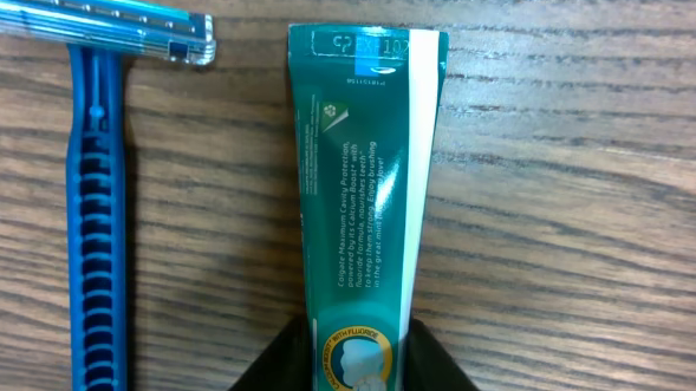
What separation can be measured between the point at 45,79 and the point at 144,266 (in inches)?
1.89

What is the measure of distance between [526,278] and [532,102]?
0.042 meters

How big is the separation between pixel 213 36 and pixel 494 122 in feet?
0.214

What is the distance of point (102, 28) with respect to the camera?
74mm

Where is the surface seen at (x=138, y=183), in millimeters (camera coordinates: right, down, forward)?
(-49, -3, 91)

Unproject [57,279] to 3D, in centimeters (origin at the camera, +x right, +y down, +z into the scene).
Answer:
(-7.2, 2.1, 9.6)

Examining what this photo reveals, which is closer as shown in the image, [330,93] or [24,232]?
[330,93]

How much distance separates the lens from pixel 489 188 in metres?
0.088

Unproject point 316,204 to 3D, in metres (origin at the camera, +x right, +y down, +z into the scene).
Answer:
(-0.006, 0.002, 0.077)

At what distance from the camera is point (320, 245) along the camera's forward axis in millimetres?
77

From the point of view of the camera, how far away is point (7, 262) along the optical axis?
9.6 centimetres

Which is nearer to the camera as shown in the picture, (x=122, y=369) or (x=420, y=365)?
(x=420, y=365)

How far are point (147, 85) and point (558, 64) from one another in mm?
92

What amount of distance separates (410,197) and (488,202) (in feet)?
0.080

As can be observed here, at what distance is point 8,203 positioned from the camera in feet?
0.306

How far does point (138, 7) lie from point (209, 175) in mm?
36

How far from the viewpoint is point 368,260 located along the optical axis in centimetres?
7.7

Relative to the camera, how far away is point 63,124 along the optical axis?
0.090m

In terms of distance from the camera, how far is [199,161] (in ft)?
0.295

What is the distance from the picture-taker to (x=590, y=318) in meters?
0.093
